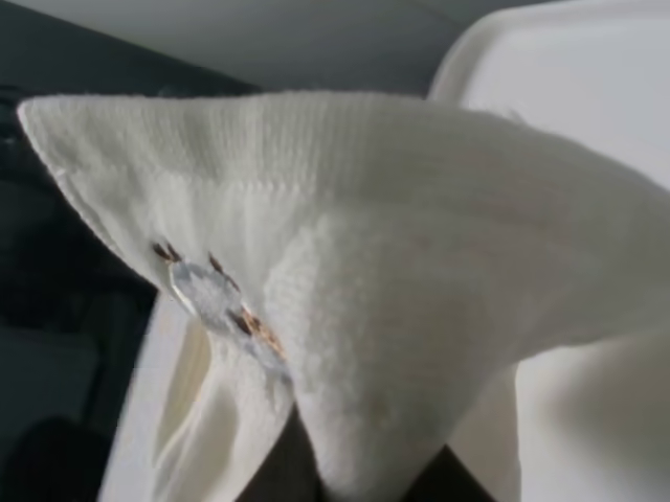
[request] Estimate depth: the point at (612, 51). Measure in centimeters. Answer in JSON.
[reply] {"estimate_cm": 27.5}
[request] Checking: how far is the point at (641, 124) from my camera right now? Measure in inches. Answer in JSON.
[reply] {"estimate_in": 9.9}
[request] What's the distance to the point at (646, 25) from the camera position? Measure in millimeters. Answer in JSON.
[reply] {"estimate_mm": 264}
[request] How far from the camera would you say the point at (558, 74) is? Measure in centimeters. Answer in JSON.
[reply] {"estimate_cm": 29.8}
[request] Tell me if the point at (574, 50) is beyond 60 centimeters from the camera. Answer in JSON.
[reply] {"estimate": false}
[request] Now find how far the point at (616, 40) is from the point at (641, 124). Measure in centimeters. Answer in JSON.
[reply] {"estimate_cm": 4.7}
